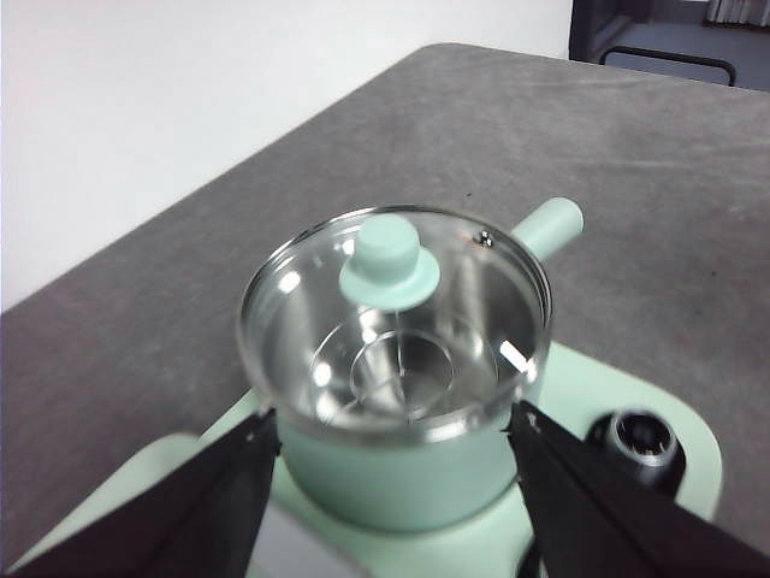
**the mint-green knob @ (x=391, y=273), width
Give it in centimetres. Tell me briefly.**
The width across the mint-green knob @ (x=391, y=273) works out to 4.3 centimetres.

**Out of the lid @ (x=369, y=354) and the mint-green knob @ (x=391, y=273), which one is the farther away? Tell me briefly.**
Of the two, the lid @ (x=369, y=354) and the mint-green knob @ (x=391, y=273), the farther is the lid.

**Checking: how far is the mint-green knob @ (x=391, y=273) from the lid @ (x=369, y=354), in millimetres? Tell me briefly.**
The mint-green knob @ (x=391, y=273) and the lid @ (x=369, y=354) sit about 106 millimetres from each other.

